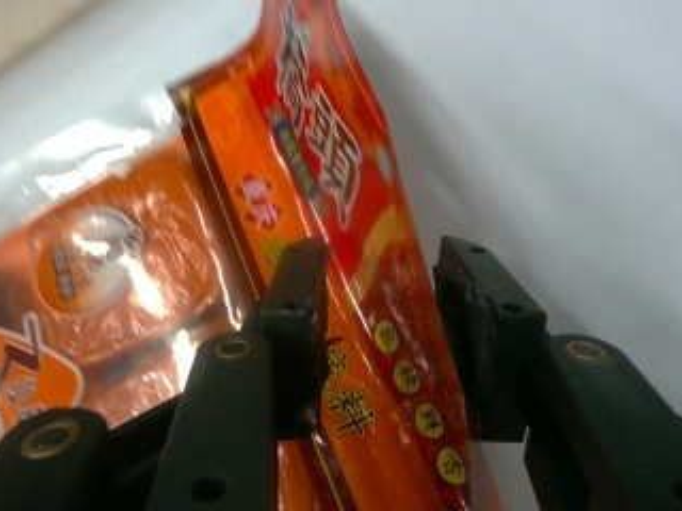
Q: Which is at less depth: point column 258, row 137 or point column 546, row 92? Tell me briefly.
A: Point column 258, row 137 sits closer.
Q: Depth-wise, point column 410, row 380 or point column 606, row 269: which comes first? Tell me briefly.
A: Point column 410, row 380, I think.
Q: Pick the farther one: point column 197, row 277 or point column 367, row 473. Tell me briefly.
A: Probably point column 197, row 277.
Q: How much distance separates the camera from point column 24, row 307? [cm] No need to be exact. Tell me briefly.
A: About 15 cm from the camera.
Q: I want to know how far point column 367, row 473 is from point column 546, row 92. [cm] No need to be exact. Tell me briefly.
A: Close to 14 cm.
